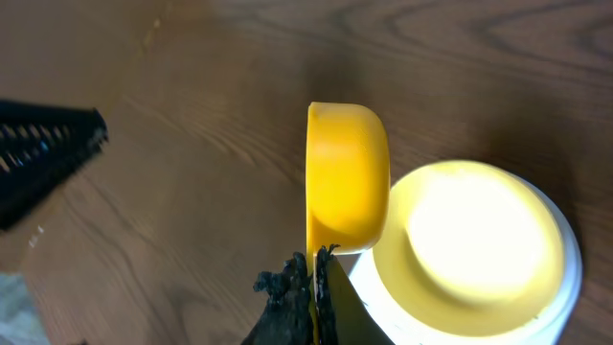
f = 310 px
**Give me the depth of point (552, 299). Tell me briefly.**
I'd estimate 17.5cm.

**Which is at less depth: point (595, 114) or point (256, 249)? Tell me briefly.**
Point (595, 114) is closer.

**Is the distance from the camera to point (402, 277) greater than the distance to point (511, 72)? Answer yes or no.**
No.

**Of point (524, 147) and point (355, 301), which sits deeper in the scene? Tell me briefly.**
Point (524, 147) is the farther one.

